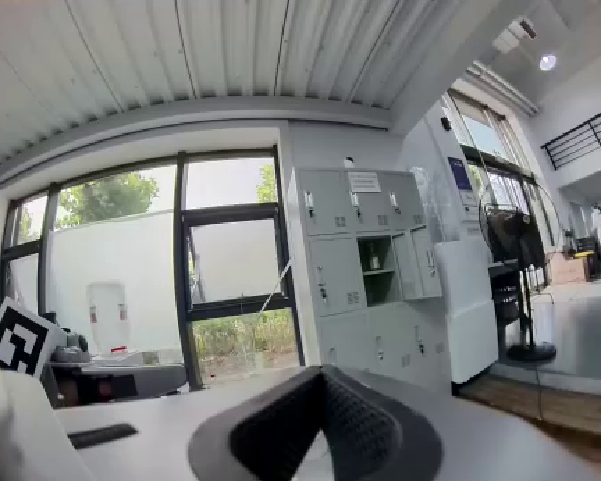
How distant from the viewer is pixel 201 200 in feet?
6.233

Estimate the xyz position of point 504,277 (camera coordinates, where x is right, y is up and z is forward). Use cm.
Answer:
(192.2, -30.7, 144.5)

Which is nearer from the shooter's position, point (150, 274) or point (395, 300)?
point (395, 300)

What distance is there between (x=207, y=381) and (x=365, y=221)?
5.785 feet

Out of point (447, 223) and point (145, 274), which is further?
point (447, 223)

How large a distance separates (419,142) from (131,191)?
3156 mm

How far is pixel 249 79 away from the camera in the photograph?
63.85 inches

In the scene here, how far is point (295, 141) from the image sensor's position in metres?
1.879

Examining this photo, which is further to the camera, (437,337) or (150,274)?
(150,274)

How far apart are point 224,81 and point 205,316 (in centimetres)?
200.7

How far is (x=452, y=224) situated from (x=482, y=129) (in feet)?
10.158

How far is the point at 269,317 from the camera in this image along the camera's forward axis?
5.584 ft

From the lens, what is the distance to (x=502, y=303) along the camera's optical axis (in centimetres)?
140.8

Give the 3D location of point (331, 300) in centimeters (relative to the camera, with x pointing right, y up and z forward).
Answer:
(16.7, -32.6, 108.7)

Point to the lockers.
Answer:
(367,270)

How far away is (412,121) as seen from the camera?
194.3 centimetres

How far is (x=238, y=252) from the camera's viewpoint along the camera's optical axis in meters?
1.847

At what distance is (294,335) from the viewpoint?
66.59 inches
